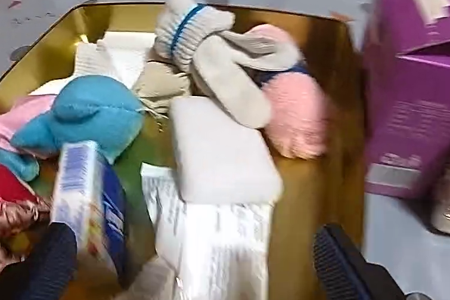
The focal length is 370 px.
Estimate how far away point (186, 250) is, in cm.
17.8
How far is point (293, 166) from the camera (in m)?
0.254
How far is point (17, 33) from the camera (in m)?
0.437
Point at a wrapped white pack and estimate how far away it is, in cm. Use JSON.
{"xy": [214, 257], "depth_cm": 17.7}
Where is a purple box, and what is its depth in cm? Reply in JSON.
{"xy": [423, 90], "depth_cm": 16.5}
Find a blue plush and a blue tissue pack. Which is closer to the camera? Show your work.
Blue plush: at (83, 120), depth ≈ 21.9 cm
Blue tissue pack: at (92, 204), depth ≈ 18.5 cm
Comparison: 18.5 < 21.9
Closer: blue tissue pack
